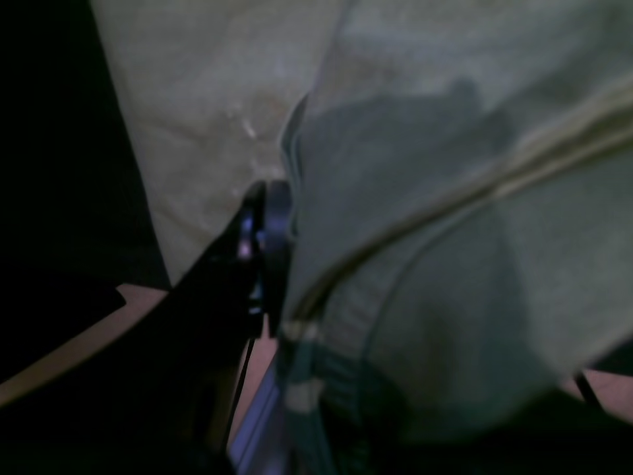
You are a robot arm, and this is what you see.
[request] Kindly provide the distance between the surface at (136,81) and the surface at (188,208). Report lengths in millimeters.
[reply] 72 mm
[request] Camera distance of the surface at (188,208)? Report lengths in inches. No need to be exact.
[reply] 8 in
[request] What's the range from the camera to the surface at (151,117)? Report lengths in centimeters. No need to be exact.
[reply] 19 cm
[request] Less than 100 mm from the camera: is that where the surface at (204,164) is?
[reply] no
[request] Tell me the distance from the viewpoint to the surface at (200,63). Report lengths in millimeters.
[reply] 176 mm
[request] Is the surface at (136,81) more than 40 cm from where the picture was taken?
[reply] no
